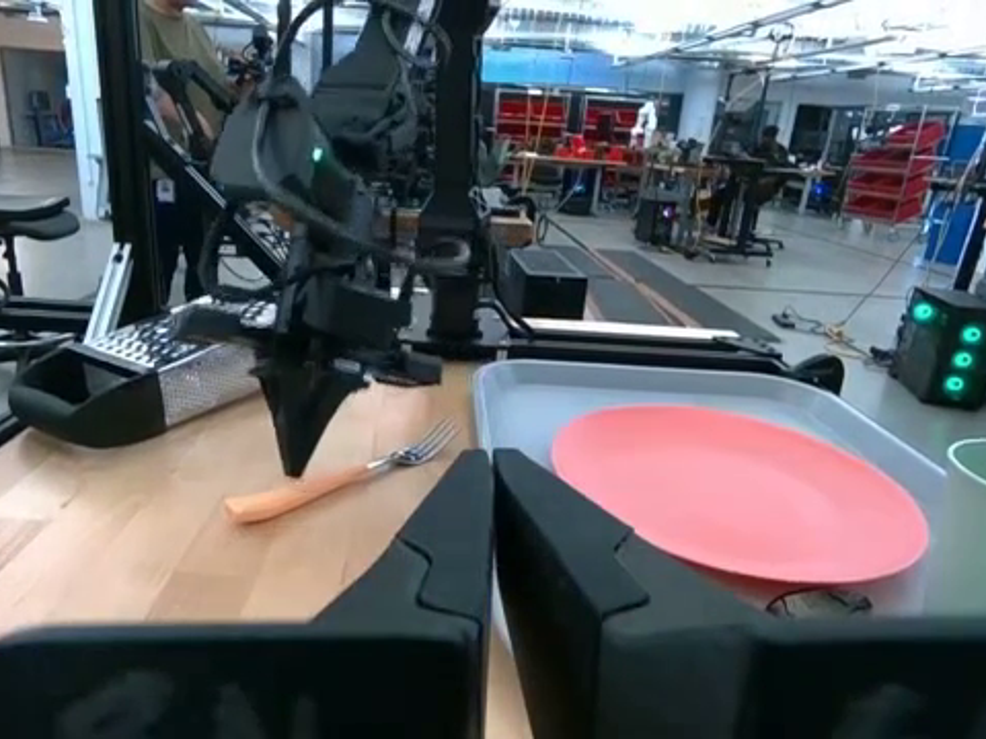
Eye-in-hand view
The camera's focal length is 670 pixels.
**Could you tell me how far to the left or right the fork at 335,477 is from the fingers, in inches? No need to be exact.**
Looks like 3 inches to the left.

**How far forward, along the gripper's axis, is the fork at 335,477 from the tips of the jaws, in inches? No need to be exact.**
The fork at 335,477: 13 inches.

